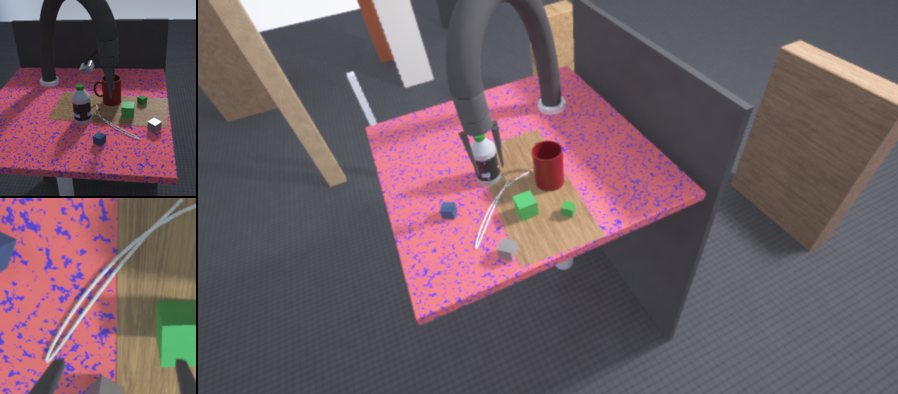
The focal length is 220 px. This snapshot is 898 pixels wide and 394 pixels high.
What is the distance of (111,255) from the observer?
21.7 cm

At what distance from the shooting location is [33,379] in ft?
0.990

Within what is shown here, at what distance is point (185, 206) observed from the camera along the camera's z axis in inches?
7.27

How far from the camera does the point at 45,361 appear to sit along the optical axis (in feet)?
0.940

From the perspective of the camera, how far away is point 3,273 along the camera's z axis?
0.242 m

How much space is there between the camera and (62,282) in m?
0.238

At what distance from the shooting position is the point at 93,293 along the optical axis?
0.781 feet
